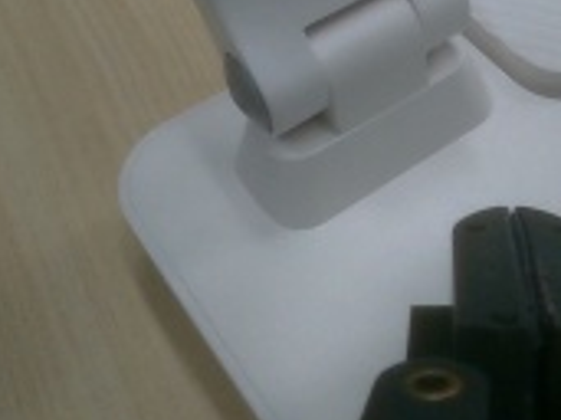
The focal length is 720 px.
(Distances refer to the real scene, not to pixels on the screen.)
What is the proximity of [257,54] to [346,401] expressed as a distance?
53 millimetres

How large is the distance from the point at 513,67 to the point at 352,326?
0.197ft

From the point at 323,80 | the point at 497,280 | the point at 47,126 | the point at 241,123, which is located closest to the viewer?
the point at 497,280

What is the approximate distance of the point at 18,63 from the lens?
189mm

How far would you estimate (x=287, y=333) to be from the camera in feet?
0.380

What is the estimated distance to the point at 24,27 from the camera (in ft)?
0.643

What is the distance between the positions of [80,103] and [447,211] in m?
0.095

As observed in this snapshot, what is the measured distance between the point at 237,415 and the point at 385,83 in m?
0.061

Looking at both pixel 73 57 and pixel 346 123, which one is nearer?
pixel 346 123

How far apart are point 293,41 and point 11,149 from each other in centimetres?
8.9

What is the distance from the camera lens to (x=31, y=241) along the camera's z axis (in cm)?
15.6

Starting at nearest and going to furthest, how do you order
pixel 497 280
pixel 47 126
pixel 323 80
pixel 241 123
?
pixel 497 280, pixel 323 80, pixel 241 123, pixel 47 126

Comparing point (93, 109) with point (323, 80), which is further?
point (93, 109)

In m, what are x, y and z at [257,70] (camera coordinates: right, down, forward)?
(-0.003, -0.020, 0.106)

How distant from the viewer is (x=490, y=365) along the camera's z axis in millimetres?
72

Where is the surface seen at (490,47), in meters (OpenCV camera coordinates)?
(0.041, -0.032, 0.136)

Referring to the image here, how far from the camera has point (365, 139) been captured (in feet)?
0.392

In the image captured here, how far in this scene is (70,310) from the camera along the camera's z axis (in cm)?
14.5

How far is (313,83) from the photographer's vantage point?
0.357ft

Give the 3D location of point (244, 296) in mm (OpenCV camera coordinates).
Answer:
(-5, 14, 121)

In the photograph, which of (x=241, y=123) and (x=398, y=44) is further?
(x=241, y=123)

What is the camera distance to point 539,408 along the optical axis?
0.235 ft

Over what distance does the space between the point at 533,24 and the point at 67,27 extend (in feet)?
0.381
